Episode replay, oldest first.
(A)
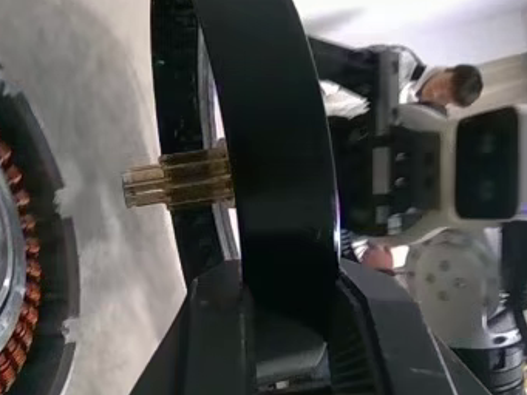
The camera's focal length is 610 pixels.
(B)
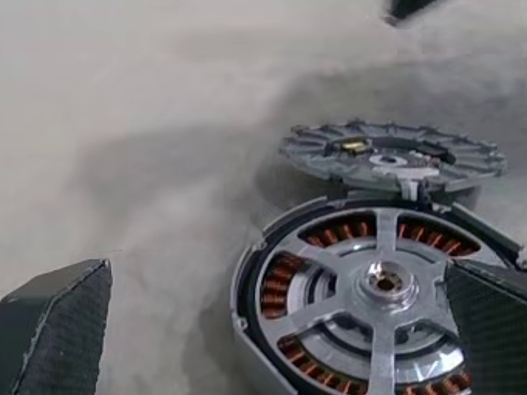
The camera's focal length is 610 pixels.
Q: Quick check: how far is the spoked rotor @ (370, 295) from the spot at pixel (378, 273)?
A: Approximately 1.0 cm
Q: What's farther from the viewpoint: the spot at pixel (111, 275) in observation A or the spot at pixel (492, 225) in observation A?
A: The spot at pixel (111, 275) in observation A
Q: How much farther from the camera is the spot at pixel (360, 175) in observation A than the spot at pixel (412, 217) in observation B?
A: 5.6 cm
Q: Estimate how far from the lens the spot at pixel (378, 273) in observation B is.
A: Approximately 18.2 cm
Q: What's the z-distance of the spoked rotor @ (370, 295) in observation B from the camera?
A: Approximately 17.4 cm
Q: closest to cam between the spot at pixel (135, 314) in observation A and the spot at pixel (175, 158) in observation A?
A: The spot at pixel (175, 158) in observation A
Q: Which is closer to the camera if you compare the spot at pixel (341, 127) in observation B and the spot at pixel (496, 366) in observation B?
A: The spot at pixel (496, 366) in observation B
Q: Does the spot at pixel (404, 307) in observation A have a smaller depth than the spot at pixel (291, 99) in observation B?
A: Yes
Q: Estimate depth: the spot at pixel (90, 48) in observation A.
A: Approximately 31.3 cm
